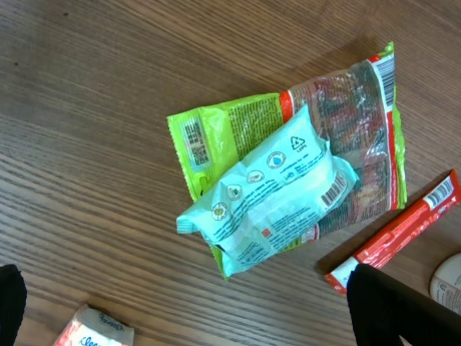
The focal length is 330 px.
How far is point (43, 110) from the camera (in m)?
0.22
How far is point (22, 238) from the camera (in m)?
0.24
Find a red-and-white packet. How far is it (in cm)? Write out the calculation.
Pixel: (446, 196)
Endpoints: (334, 287), (459, 184)
Size in the image = sqrt((459 - 334)^2 + (287 - 184)^2) = 162 px
Real size ≈ 15.1 cm
Distance from the camera = focal length * real size / size in the image = 330 * 15.1 / 162 = 30.8 cm
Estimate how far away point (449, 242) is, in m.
0.32
